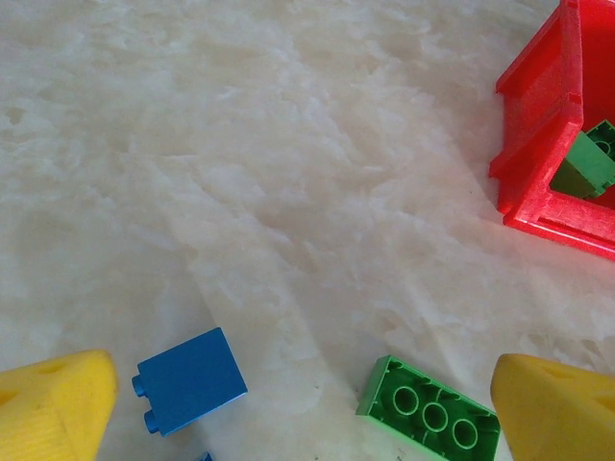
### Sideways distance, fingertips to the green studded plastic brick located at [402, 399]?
1.9 in to the right or so.

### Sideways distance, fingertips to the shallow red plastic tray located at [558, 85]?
6.1 in to the right or so.

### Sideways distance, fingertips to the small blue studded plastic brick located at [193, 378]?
1.9 in to the left or so.

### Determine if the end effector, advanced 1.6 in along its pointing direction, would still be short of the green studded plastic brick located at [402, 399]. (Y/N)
Y

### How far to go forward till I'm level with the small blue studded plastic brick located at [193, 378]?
Something like 1.9 in.

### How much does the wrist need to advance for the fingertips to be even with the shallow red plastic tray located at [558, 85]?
Approx. 7.0 in.

